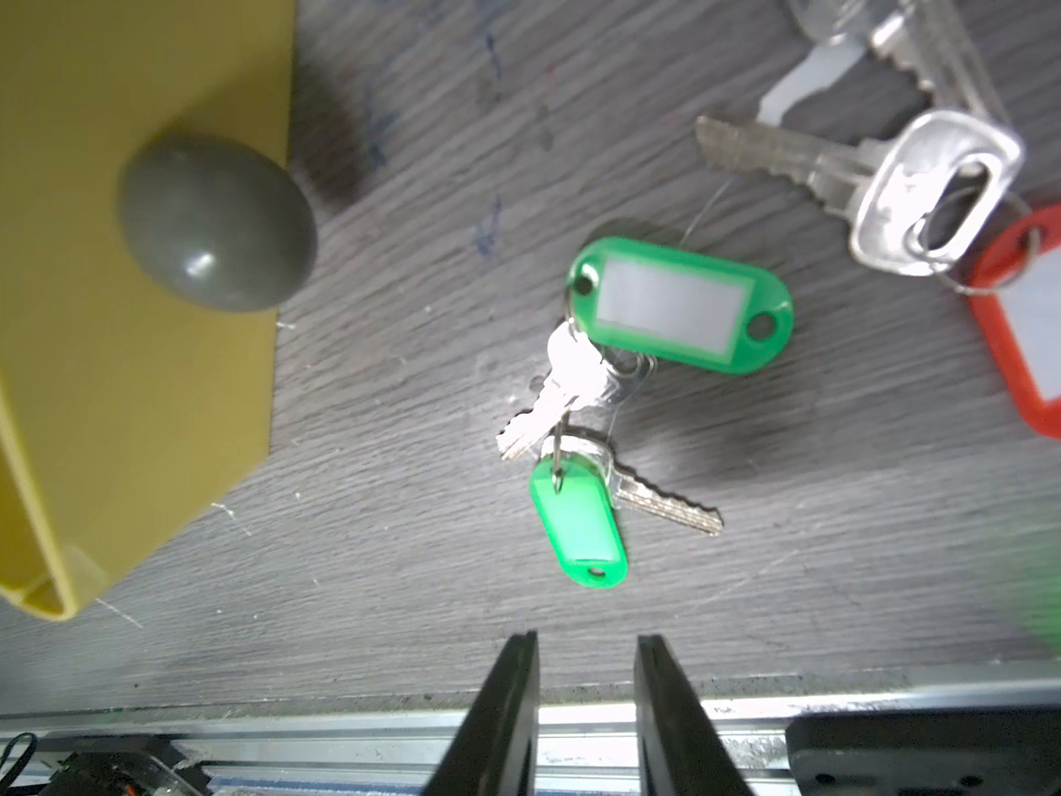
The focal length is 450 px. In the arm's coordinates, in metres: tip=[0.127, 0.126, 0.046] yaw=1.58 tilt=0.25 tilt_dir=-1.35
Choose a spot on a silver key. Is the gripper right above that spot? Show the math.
Silver key: pixel (628, 490)
Spot straight below the gripper: (634, 517)
Gap right in the picture: about -0.002 m
Gap up in the picture: about 0.010 m
Picture right, in the arm's axes = (cos(yaw), sin(yaw)) = (cos(1.58), sin(1.58)) = (-0.009, 1.000)
Picture up, in the arm's axes = (-sin(yaw), cos(yaw)) = (-1.000, -0.009)
Move = gap right * picture right + gap up * picture up = -0.002 * (-0.009, 1.000) + 0.010 * (-1.000, -0.009) = (-0.010, -0.002) m
New position = tip + move = (0.127, 0.126) + (-0.010, -0.002) = (0.117, 0.124) m
Length of the move = sqrt((-0.010)^2 + (-0.002)^2) = 0.010 m
Lined up (within 0.02 m)? 0.010 < 0.02, so yes
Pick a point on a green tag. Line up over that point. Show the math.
Green tag: pixel (664, 302)
Spot straight below the gripper: (634, 517)
Gap right in the picture: about 0.005 m
Gap up in the picture: about 0.061 m
Picture right, in the arm's axes = (cos(yaw), sin(yaw)) = (cos(1.58), sin(1.58)) = (-0.009, 1.000)
Picture up, in the arm's axes = (-sin(yaw), cos(yaw)) = (-1.000, -0.009)
Move = gap right * picture right + gap up * picture up = 0.005 * (-0.009, 1.000) + 0.061 * (-1.000, -0.009) = (-0.061, 0.004) m
New position = tip + move = (0.127, 0.126) + (-0.061, 0.004) = (0.066, 0.130) m
Length of the move = sqrt((-0.061)^2 + 0.004^2) = 0.061 m
Lined up before moving (within 0.02 m)? 0.061 >= 0.02, so no
